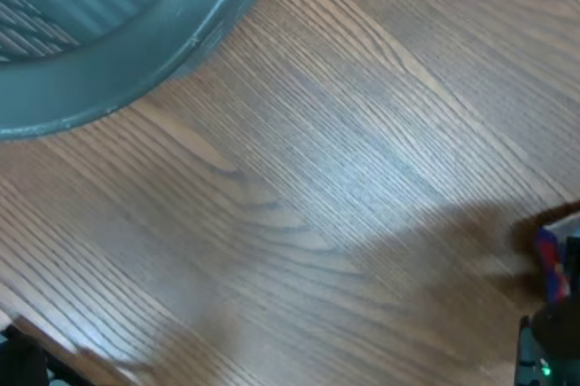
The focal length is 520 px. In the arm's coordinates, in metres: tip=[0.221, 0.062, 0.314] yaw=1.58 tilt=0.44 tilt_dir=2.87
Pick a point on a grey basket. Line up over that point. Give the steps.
Grey basket: at (68, 21)
Spot straight below the gripper: (256, 209)
Error right in the image ≈ -0.143 m
Error up in the image ≈ 0.141 m
Image right, in the arm's axes = (cos(yaw), sin(yaw)) = (cos(1.58), sin(1.58)) = (-0.009, 1.000)
Image up, in the arm's axes = (-sin(yaw), cos(yaw)) = (-1.000, -0.009)
Move = error right × image right + error up × image up = -0.143 × (-0.009, 1.000) + 0.141 × (-1.000, -0.009) = (-0.140, -0.144) m
New position = tip + move = (0.221, 0.062) + (-0.140, -0.144) = (0.081, -0.082) m
Distance to move = √((-0.140)² + (-0.144)²) = 0.201 m
Lined up already (within 0.02 m)? 0.201 ≥ 0.02, so no
